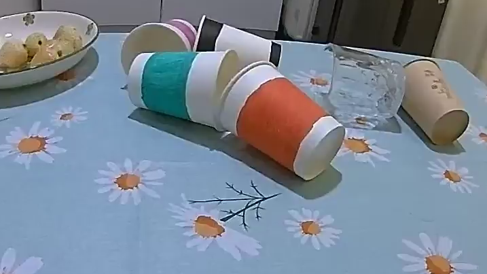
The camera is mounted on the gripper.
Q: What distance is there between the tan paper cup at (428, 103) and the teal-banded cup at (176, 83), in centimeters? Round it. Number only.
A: 26
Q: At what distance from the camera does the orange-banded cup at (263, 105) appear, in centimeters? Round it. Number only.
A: 33
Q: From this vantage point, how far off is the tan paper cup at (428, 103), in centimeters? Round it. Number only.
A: 42
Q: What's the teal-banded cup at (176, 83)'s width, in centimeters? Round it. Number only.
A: 6
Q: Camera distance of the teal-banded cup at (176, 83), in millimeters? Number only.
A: 357
